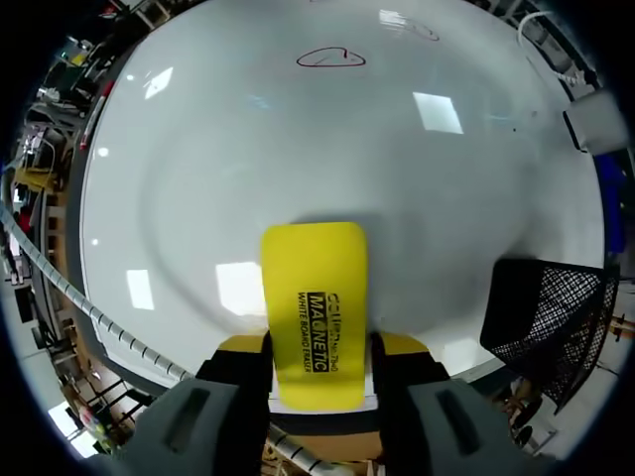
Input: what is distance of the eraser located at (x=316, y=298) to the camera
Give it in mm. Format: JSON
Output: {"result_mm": 96}
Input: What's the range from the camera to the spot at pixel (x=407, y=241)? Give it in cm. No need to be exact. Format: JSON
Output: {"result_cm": 12}
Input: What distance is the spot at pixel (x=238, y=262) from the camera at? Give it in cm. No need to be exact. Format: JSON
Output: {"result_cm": 12}
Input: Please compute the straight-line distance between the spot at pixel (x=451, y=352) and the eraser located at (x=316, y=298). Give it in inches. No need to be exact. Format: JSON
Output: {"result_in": 5}
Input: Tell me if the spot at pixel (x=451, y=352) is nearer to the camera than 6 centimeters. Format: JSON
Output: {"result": false}
